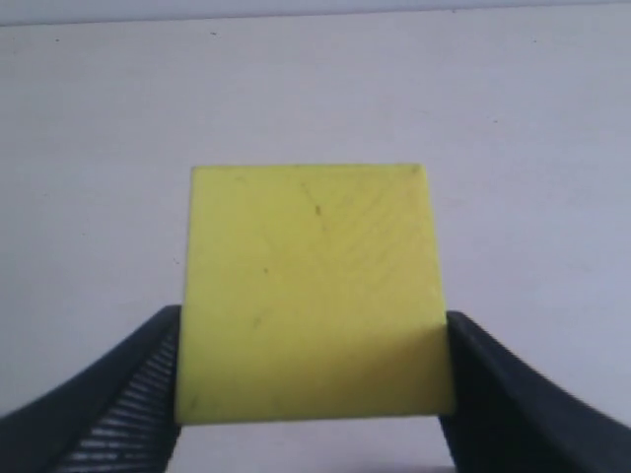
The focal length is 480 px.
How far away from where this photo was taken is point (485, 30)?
1.186ft

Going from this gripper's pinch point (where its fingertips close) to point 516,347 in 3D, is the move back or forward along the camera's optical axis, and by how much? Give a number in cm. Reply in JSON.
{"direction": "forward", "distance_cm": 18.3}

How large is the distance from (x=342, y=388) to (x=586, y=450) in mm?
35

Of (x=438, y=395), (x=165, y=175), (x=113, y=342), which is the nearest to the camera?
(x=438, y=395)

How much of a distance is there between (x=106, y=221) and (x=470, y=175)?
0.245 m

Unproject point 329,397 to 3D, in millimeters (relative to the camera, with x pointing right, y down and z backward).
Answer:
(3, 35, -92)

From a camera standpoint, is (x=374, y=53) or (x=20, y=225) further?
(x=374, y=53)

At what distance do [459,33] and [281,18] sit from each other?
0.132 m

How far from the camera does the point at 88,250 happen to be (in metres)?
0.316

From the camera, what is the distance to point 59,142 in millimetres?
336

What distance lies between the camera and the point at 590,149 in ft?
1.105

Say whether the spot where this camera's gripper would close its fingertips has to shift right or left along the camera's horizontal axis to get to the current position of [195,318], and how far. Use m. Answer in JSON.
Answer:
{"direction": "left", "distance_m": 0.025}

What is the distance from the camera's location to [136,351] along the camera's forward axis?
8.9cm

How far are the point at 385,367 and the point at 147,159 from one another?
10.94 inches

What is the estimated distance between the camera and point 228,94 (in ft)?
1.136

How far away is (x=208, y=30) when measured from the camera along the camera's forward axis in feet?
1.181

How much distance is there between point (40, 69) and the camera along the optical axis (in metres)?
0.350

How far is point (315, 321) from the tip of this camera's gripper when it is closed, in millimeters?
24

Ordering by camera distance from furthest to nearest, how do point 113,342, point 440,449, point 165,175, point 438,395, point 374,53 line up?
point 374,53 > point 165,175 > point 113,342 > point 438,395 > point 440,449

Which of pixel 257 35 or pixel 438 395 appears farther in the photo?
pixel 257 35

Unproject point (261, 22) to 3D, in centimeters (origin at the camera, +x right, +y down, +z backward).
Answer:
(-3.8, -14.3, -36.2)

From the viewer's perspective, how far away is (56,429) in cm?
6.7

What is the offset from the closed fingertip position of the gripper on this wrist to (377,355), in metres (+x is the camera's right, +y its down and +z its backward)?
(0.011, -0.004, 0.023)

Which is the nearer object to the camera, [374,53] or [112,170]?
[112,170]

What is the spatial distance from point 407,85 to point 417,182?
0.851ft

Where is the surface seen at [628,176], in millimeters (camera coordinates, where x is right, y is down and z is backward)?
(213, -25, -332)

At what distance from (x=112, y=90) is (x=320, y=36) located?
0.154 metres
